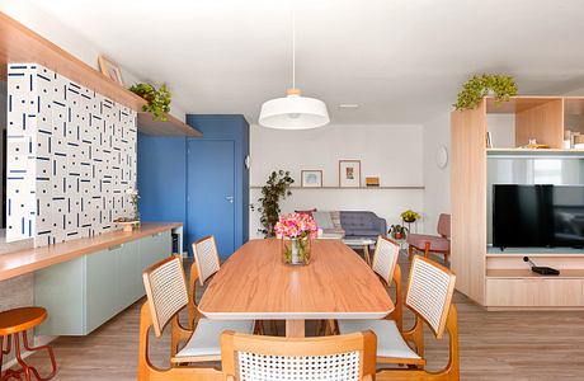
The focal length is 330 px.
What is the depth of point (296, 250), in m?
2.014
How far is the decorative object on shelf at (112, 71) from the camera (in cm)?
321.1
